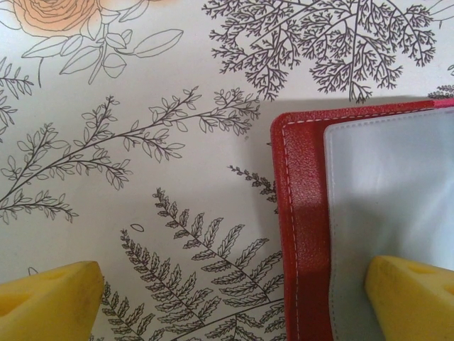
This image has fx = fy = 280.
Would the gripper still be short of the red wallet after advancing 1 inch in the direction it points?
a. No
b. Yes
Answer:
a
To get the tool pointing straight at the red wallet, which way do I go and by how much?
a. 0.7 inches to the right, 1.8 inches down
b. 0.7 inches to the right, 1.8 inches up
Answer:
b
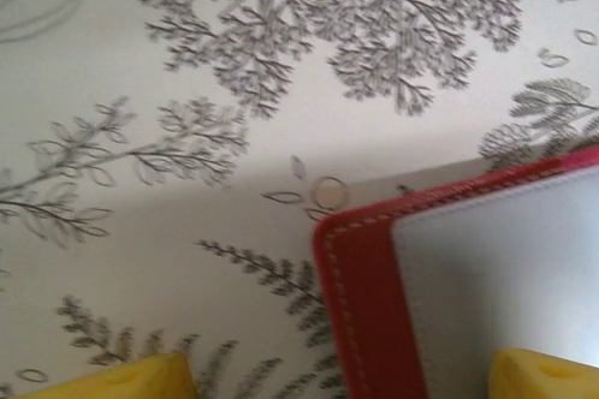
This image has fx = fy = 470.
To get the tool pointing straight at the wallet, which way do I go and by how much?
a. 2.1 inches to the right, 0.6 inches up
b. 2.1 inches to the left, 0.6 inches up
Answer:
a
